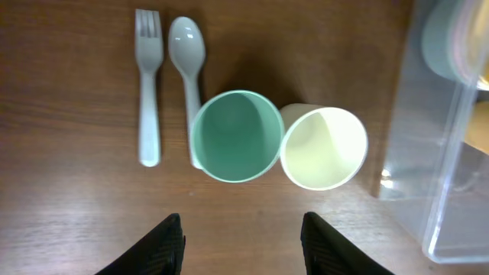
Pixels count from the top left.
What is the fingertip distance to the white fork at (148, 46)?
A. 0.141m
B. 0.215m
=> B.
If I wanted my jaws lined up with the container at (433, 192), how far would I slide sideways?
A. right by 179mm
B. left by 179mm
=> A.
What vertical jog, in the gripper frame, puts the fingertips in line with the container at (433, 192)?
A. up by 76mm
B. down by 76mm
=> B.
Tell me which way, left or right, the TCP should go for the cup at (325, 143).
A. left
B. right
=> B.
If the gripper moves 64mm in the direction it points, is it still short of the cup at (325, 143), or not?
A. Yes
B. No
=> A.
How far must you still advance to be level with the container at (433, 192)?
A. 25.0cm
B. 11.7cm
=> B.
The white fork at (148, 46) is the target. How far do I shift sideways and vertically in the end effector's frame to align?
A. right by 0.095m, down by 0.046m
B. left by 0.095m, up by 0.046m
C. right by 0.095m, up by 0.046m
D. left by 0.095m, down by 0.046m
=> B.
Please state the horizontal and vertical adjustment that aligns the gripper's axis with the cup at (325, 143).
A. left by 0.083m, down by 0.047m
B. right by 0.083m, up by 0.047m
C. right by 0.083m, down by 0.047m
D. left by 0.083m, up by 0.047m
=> C.
